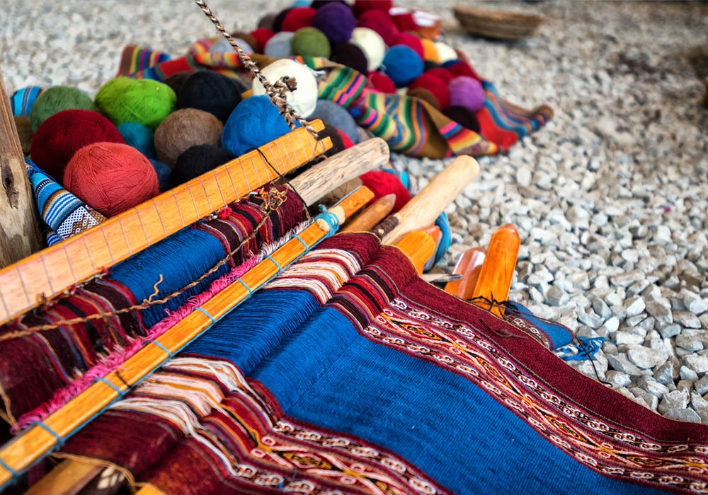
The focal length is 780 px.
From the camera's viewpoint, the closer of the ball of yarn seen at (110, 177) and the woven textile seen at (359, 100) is the ball of yarn.
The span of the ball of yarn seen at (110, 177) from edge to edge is 3.7 inches.
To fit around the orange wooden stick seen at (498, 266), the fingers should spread 1.4 inches.
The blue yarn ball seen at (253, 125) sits 35.7 inches from the camera.
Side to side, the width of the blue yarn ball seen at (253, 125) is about 3.0 inches.
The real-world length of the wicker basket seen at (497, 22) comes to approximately 8.0 inches.
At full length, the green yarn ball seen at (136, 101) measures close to 4.0 inches.
